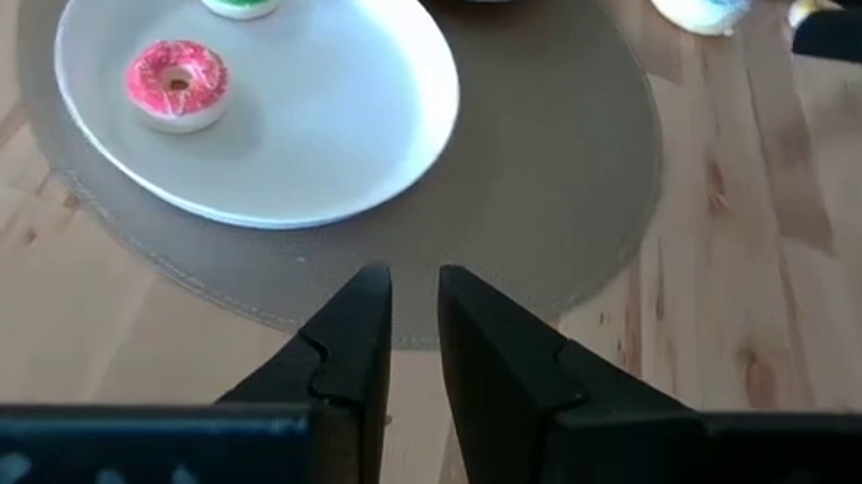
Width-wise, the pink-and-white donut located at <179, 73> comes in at five centimetres.
